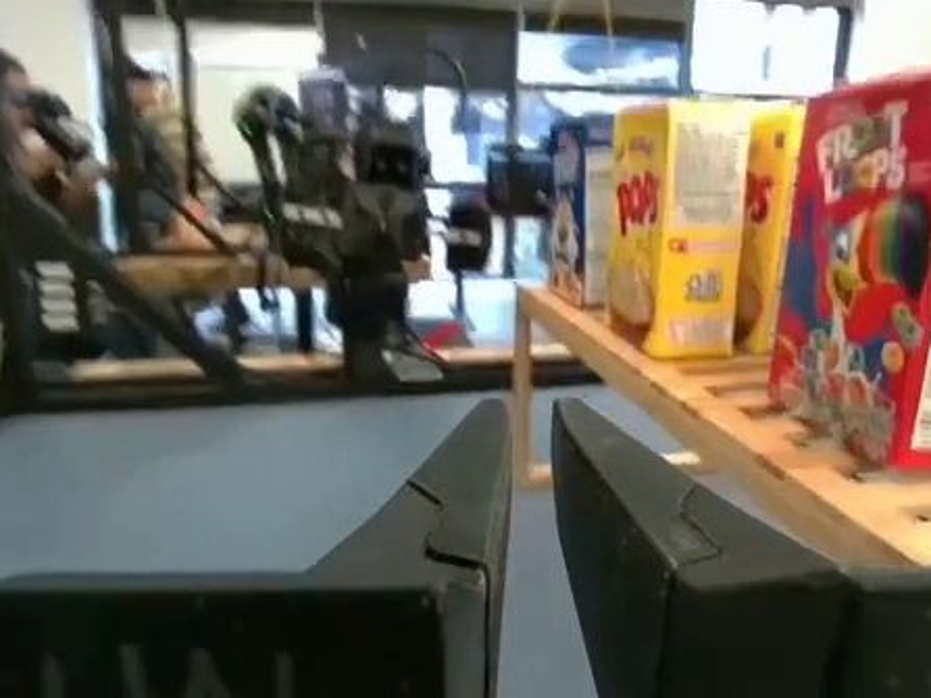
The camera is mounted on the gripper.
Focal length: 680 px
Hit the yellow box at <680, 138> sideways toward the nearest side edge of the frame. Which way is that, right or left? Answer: right
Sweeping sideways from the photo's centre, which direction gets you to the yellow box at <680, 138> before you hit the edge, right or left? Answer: right
